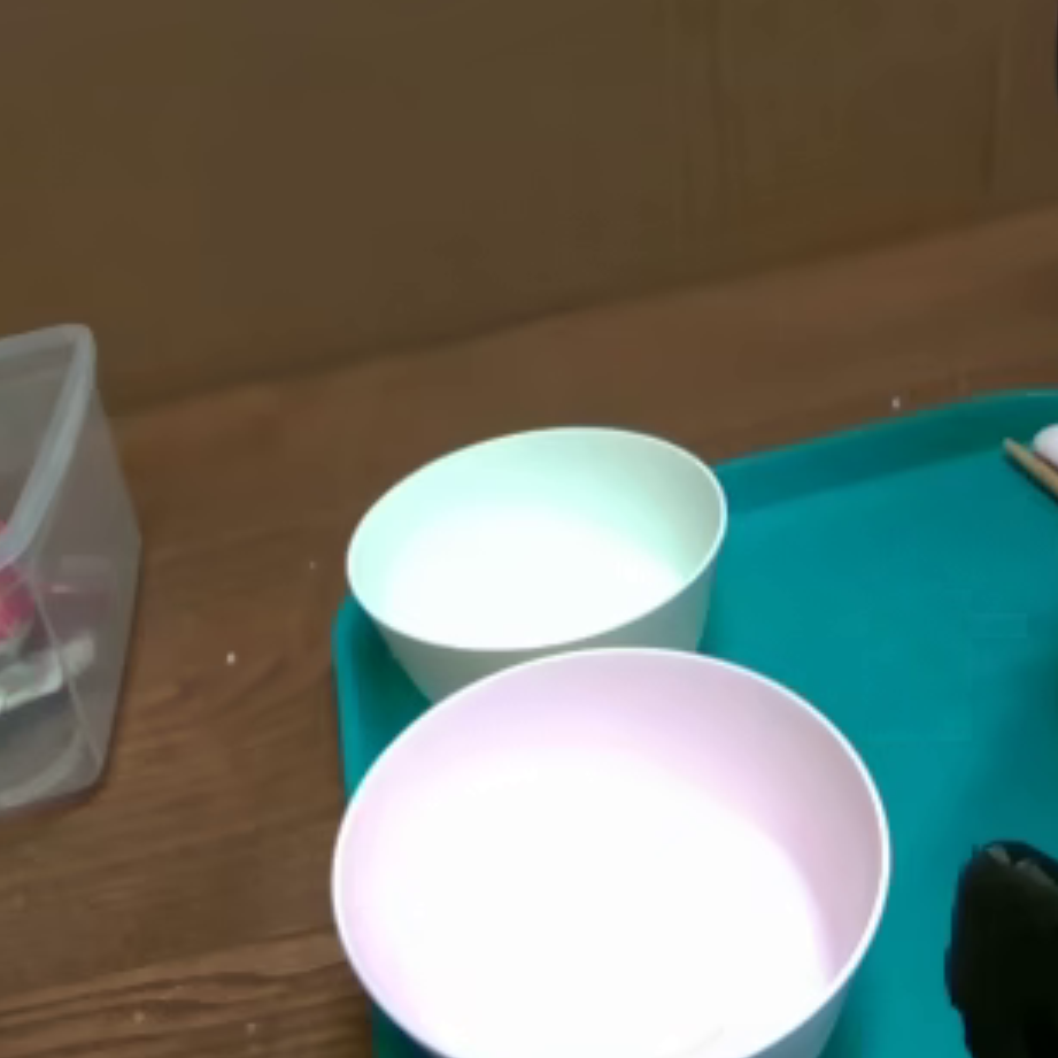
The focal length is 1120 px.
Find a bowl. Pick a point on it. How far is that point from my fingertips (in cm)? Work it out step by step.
Where the fingertips would meet: pixel (413, 885), depth ≈ 9.5 cm
Bowl: pixel (608, 877), depth ≈ 27.7 cm
Forward = object depth - fingertip depth = 27.7 - 9.5 = 18.2 cm
Right of the fingertips ≈ 4.6 cm
Down from the fingertips ≈ 6.2 cm
Straight-line distance = √(forward² + right² + down²) = √(18.2² + 4.6² + 6.2²) = 19.8 cm
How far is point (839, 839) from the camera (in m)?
0.244
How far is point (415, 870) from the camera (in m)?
0.270
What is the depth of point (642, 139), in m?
0.578
